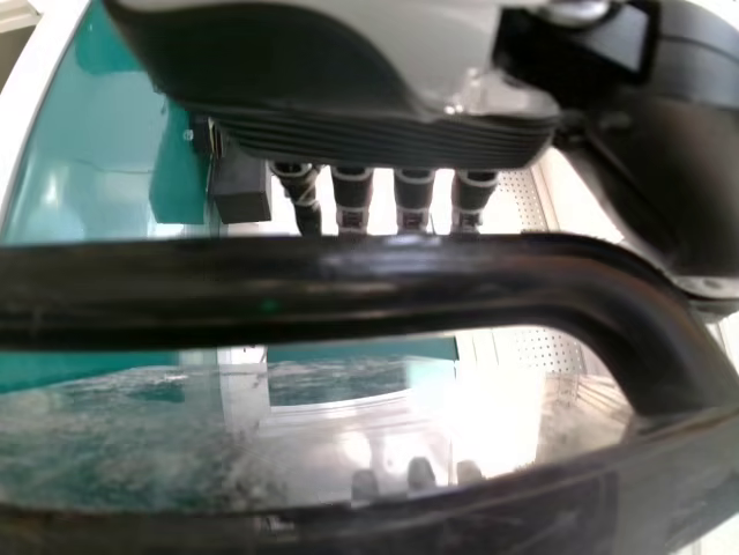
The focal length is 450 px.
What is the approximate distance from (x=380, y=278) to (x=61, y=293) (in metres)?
0.05

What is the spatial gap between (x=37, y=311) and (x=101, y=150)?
0.31 meters

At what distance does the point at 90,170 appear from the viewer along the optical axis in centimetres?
28.5

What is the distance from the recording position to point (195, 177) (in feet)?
2.04

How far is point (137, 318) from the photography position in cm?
6.1

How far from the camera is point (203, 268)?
0.205ft

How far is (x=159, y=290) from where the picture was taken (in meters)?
0.06

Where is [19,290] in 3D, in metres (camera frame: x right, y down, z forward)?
(-0.055, 0.004, 0.056)

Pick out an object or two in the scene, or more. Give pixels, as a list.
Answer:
- dark bar-like handle (288, 288)

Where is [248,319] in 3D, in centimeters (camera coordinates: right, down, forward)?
(-1.9, 0.8, 6.5)

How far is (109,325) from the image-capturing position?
61 mm

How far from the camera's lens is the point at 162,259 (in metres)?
0.06

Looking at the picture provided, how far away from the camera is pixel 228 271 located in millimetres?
63
